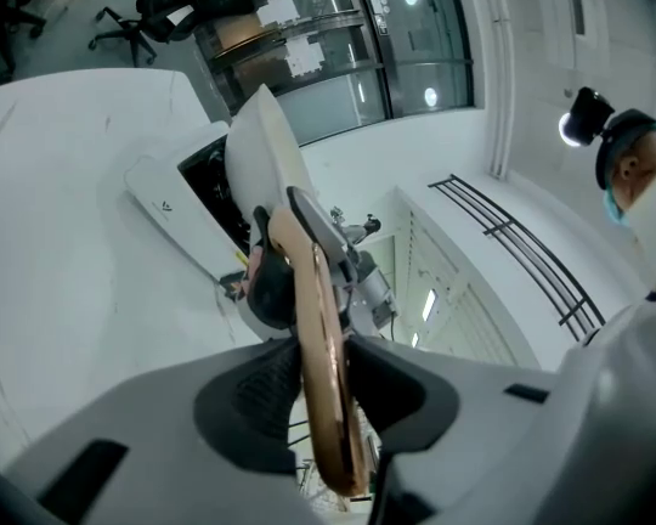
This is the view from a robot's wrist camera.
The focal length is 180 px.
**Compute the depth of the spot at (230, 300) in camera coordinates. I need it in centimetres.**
30.2

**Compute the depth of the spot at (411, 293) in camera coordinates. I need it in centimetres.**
496.9

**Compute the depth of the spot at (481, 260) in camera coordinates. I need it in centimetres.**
173.7

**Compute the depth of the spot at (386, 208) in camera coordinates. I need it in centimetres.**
340.8

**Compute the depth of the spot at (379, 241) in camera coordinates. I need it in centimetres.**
402.0

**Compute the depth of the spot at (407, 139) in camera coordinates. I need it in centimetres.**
250.7

